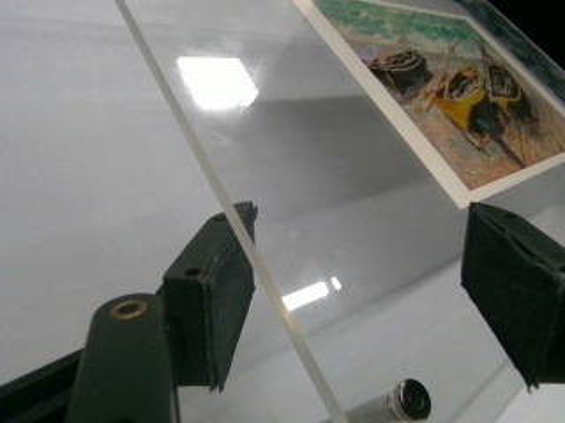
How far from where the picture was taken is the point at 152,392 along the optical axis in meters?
0.05

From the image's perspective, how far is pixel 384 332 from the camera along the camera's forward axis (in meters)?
0.16

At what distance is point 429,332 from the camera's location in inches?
6.45

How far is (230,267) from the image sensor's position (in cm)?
7.9

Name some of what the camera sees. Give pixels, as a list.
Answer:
- metal standoff (403,402)

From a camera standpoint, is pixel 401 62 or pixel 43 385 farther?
pixel 401 62

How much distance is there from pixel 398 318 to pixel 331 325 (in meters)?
0.04

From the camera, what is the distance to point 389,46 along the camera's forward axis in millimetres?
203

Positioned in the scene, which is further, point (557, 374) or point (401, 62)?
point (401, 62)

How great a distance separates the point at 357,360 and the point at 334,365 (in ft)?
0.04

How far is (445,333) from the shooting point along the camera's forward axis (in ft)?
0.54

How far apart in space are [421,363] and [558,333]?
0.10m

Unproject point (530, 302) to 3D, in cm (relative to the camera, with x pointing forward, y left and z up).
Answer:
(6.9, -4.8, -1.8)

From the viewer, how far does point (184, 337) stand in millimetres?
70

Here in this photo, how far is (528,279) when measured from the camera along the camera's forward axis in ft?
0.23

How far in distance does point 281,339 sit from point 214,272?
84 millimetres

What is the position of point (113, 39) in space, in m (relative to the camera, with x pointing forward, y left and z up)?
(0.225, 0.095, 0.097)
